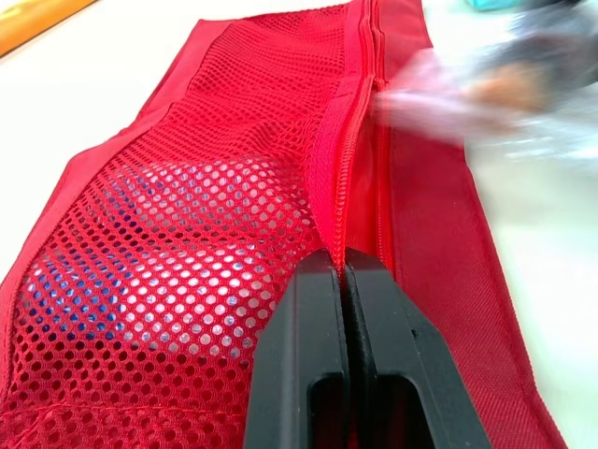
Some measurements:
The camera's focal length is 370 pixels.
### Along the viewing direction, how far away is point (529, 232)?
It's 12.2 centimetres away.

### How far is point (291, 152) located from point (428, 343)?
Looks like 9.6 centimetres.

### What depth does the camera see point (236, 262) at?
11.2 centimetres.

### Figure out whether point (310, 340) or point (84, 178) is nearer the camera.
Point (310, 340) is nearer.

